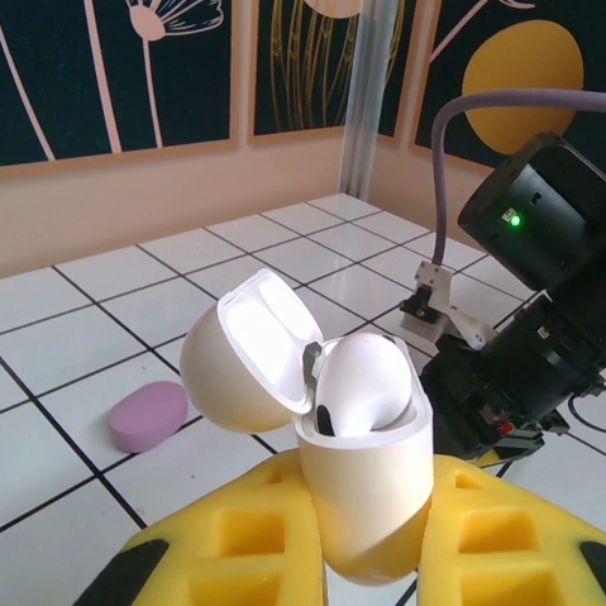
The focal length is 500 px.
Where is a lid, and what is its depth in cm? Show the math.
Position in the image: (270, 327)
Edge pixels: (240, 286), (308, 383)
Size in pixels = sqrt((308 - 240)^2 + (383 - 286)^2) = 118 px
Actual size ≈ 1.9 cm
Distance = focal length * actual size / size in pixels = 500 * 1.9 / 118 = 8.1 cm
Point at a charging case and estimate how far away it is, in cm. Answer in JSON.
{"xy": [371, 482], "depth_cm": 7.0}
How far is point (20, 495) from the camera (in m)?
0.315
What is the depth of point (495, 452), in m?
0.330
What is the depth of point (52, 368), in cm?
41.6
